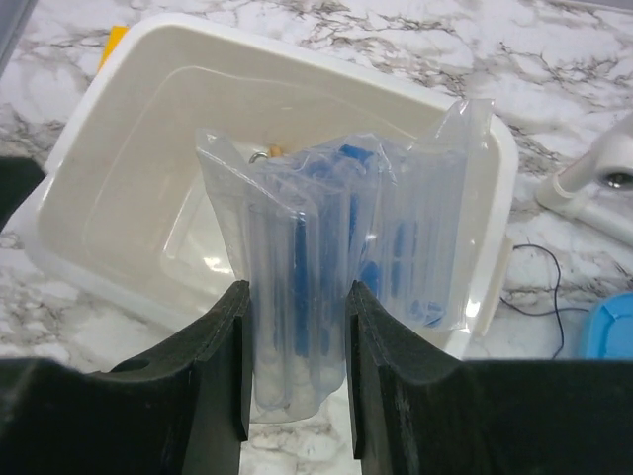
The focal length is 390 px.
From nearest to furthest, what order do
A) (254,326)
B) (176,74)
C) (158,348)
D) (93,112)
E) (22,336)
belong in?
(158,348) → (254,326) → (93,112) → (176,74) → (22,336)

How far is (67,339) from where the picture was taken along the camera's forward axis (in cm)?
43.6

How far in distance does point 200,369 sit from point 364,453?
0.164ft

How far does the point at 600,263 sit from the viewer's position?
1.428 feet

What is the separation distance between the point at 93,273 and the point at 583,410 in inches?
11.81

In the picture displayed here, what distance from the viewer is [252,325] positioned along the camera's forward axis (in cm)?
12.8

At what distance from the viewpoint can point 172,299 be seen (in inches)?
17.37

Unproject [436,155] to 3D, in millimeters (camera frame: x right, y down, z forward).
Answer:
(51, -37, 169)

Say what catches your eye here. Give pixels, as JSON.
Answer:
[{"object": "thin cable", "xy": [557, 288]}]

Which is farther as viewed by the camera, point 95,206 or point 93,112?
point 95,206

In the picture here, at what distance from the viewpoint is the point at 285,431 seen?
40.7cm

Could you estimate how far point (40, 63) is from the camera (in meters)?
0.521

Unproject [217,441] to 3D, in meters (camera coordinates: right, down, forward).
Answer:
(-0.022, 0.043, 0.082)

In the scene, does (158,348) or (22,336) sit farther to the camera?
(22,336)

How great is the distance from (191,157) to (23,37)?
0.331m

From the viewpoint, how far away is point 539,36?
1.657ft

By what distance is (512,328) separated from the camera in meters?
0.423
